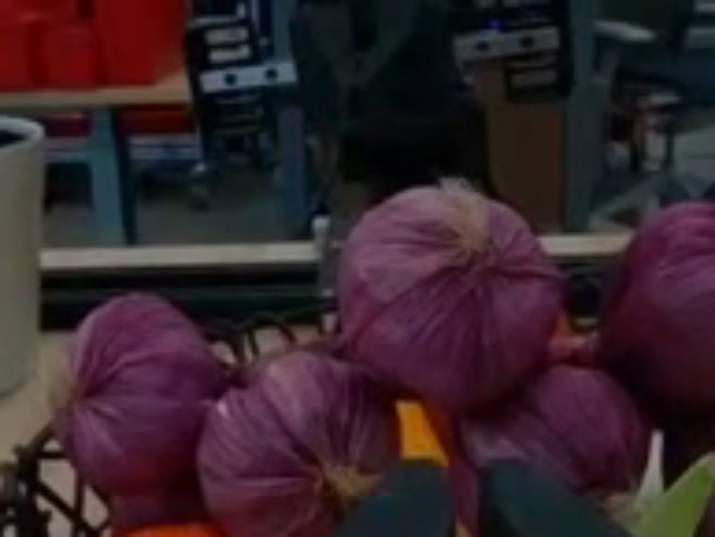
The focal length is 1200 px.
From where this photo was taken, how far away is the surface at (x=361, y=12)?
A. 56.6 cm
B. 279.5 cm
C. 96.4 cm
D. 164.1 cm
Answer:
A. 56.6 cm
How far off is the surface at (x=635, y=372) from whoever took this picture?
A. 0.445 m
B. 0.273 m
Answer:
B. 0.273 m
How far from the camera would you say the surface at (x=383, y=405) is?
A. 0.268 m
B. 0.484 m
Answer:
A. 0.268 m
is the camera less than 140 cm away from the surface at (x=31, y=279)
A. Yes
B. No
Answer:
A. Yes
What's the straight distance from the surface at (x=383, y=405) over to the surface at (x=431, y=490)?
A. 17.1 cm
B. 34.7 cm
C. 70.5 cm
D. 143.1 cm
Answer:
A. 17.1 cm
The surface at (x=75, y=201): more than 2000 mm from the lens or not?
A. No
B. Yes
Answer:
B. Yes
